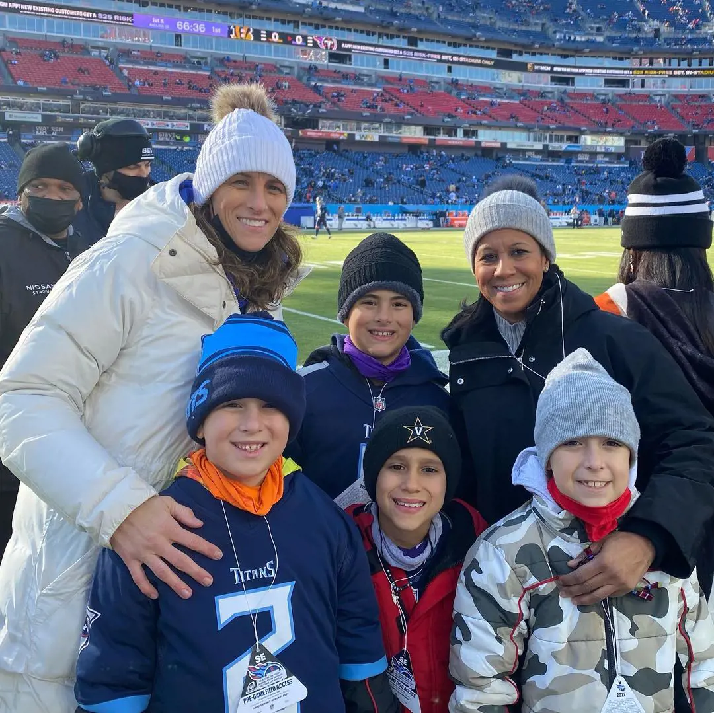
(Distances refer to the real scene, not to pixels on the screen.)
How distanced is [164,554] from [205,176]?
1.25m

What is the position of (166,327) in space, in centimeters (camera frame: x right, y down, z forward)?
(-59, -9, 210)

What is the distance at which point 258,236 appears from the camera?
2.36 meters

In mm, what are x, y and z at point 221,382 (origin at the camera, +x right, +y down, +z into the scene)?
(-400, 78, 1999)

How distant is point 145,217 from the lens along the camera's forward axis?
2.15 meters

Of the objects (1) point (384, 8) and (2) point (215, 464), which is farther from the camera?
(1) point (384, 8)

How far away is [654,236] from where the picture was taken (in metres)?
2.93

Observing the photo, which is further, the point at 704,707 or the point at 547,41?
the point at 547,41

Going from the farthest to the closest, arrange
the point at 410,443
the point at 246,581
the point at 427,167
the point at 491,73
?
1. the point at 491,73
2. the point at 427,167
3. the point at 410,443
4. the point at 246,581

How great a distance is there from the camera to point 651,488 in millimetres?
2230

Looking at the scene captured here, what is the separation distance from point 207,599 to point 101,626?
29 centimetres

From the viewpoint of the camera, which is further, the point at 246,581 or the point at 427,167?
the point at 427,167

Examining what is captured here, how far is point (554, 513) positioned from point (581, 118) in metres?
79.1

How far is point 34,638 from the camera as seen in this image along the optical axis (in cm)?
193

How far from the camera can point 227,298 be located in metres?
2.27

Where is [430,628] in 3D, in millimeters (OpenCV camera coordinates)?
(248, 923, 2299)

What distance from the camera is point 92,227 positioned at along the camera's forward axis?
4.58 metres

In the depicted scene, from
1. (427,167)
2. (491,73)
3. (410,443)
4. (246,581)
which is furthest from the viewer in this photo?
(491,73)

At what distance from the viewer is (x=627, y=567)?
207 centimetres

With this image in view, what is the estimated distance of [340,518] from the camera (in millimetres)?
2168

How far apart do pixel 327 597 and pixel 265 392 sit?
64cm

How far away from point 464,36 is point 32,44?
42.4m

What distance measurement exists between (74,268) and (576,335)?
1762 mm
